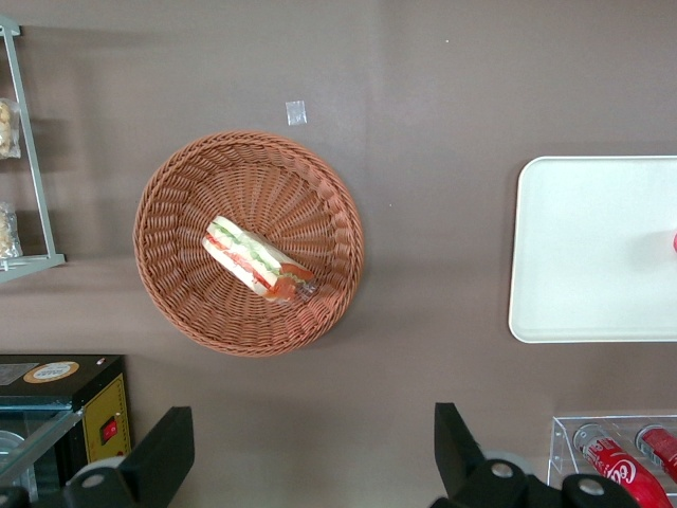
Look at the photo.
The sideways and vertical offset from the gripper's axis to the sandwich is 8.6cm to the left and 0.0cm up.
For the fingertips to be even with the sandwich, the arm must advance 32.4cm.
